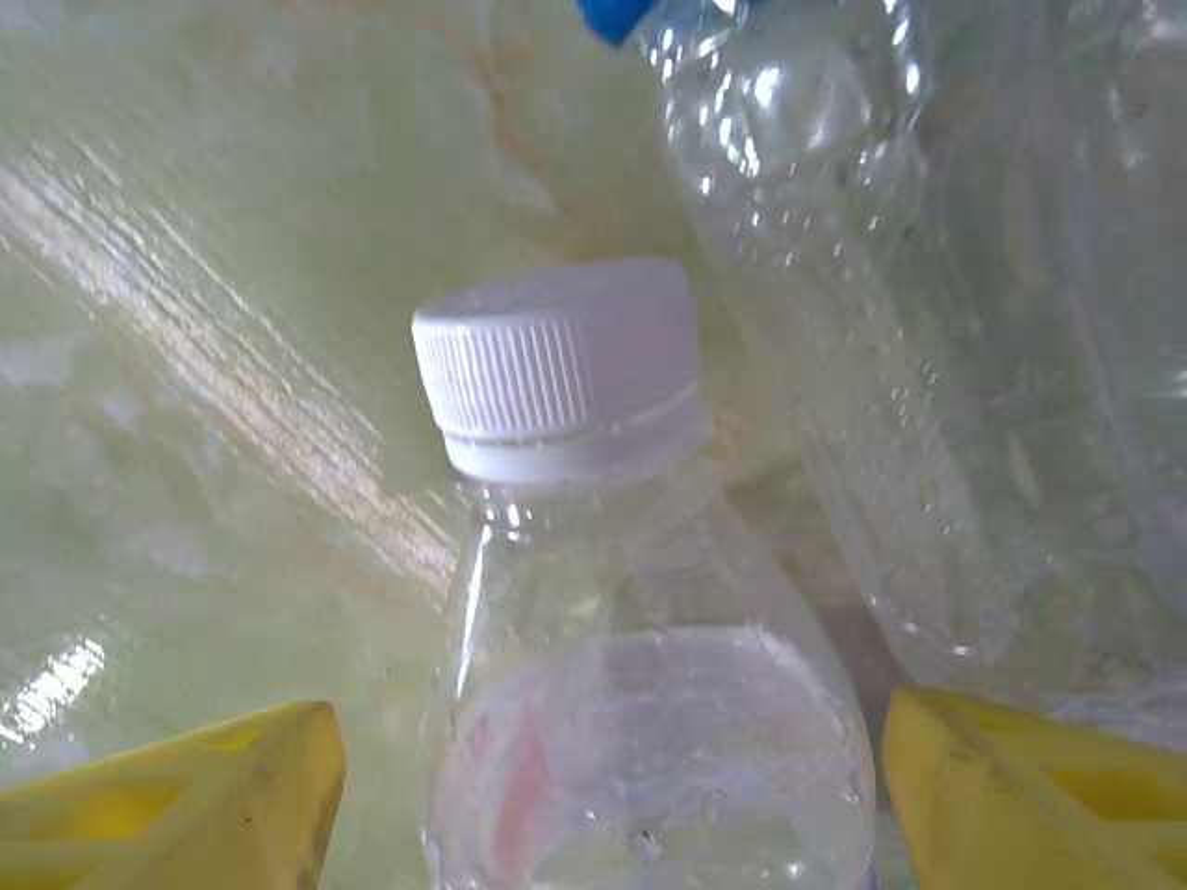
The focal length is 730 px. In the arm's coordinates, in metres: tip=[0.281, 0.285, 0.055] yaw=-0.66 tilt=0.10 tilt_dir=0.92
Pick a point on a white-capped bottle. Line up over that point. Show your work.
White-capped bottle: pixel (644, 718)
Where the gripper would land: (612, 729)
Error right in the picture ≈ 0.004 m
Error up in the picture ≈ 0.003 m
Picture right, in the arm's axes = (cos(yaw), sin(yaw)) = (cos(-0.66), sin(-0.66)) = (0.790, -0.613)
Picture up, in the arm's axes = (-sin(yaw), cos(yaw)) = (0.613, 0.790)
Move = error right * picture right + error up * picture up = 0.004 * (0.790, -0.613) + 0.003 * (0.613, 0.790) = (0.005, 0.000) m
Target = tip + move = (0.281, 0.285) + (0.005, 0.000) = (0.286, 0.285) m
Distance to move = sqrt(0.005^2 + 0.000^2) = 0.005 m
Lined up to begin with (within 0.02 m)? 0.005 < 0.02, so yes
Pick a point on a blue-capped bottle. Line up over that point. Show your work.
Blue-capped bottle: pixel (937, 190)
Where the gripper would land: (612, 729)
Error right in the picture ≈ 0.052 m
Error up in the picture ≈ 0.064 m
Picture right, in the arm's axes = (cos(yaw), sin(yaw)) = (cos(-0.66), sin(-0.66)) = (0.790, -0.613)
Picture up, in the arm's axes = (-sin(yaw), cos(yaw)) = (0.613, 0.790)
Move = error right * picture right + error up * picture up = 0.052 * (0.790, -0.613) + 0.064 * (0.613, 0.790) = (0.080, 0.019) m
Target = tip + move = (0.281, 0.285) + (0.080, 0.019) = (0.361, 0.304) m
Distance to move = sqrt(0.080^2 + 0.019^2) = 0.082 m
Lined up to begin with (within 0.02 m)? 0.082 >= 0.02, so no
